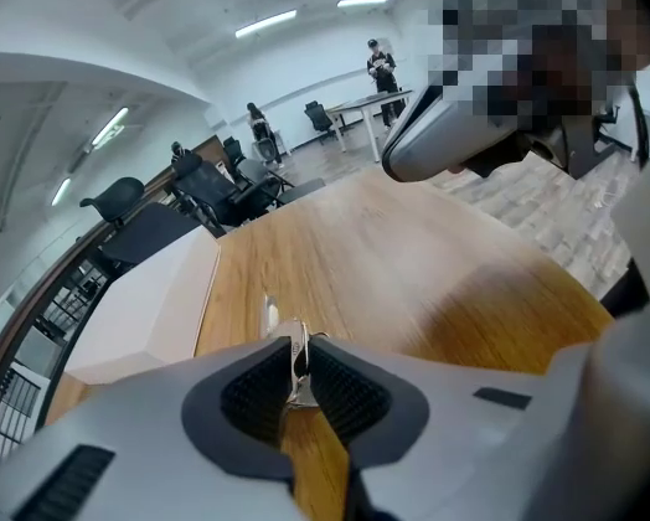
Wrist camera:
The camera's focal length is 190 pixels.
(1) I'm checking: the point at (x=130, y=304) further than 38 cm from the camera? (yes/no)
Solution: No.
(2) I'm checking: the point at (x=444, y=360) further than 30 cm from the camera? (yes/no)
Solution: No.
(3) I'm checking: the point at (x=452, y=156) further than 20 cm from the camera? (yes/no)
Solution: No.
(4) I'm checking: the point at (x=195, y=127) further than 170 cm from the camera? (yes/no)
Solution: Yes.
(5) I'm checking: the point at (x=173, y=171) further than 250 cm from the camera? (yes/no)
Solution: No.
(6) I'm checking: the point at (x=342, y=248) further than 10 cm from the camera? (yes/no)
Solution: Yes.
